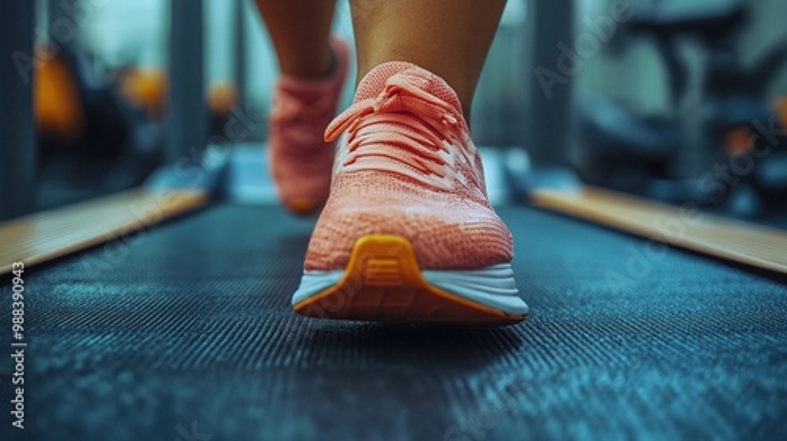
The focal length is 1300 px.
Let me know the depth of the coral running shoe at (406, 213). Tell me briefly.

About 0.595 m from the camera.

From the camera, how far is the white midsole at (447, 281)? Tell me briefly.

It's about 0.582 m away.

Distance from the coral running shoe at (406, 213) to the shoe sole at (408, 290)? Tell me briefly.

Best guess: 0.040 m.

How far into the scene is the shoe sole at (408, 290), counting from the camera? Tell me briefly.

Close to 0.574 m.

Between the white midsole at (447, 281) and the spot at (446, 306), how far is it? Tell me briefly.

They're about 0.011 m apart.

